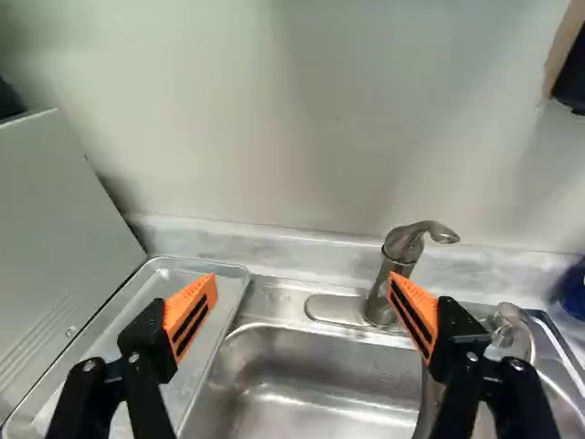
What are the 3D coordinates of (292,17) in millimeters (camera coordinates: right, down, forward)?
(-7, -226, 227)

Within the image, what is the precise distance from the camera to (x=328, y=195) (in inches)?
13.98

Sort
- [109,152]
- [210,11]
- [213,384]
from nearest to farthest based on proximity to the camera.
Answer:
[210,11] < [213,384] < [109,152]

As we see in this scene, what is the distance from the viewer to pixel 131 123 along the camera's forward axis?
0.330m

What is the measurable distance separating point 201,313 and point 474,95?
356 mm

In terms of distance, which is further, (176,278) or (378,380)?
(176,278)

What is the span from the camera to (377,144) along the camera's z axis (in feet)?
0.961

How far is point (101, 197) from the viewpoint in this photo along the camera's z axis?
336 millimetres

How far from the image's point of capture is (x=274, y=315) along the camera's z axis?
37.0cm

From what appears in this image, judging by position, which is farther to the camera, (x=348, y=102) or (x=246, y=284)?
(x=246, y=284)

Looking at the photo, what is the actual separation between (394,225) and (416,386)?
0.912ft

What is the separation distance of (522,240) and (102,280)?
694 mm

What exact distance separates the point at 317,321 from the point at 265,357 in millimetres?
128

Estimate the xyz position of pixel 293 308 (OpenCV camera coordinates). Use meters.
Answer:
(-0.010, 0.142, 0.380)

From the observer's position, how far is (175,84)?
286mm

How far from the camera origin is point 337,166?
323mm

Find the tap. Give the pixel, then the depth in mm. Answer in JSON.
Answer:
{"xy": [402, 245], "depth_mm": 253}

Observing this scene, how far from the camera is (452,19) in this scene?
20.6 cm
